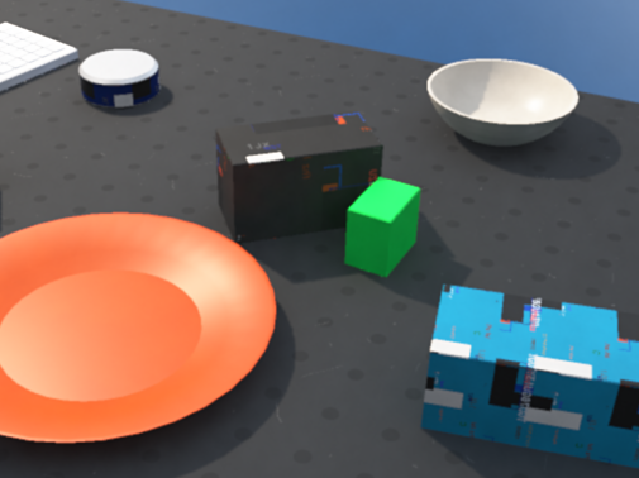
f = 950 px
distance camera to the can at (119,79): 99.1 cm
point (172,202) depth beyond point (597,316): 22.8 cm
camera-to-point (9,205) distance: 84.9 cm
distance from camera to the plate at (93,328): 70.5 cm
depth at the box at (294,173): 78.6 cm
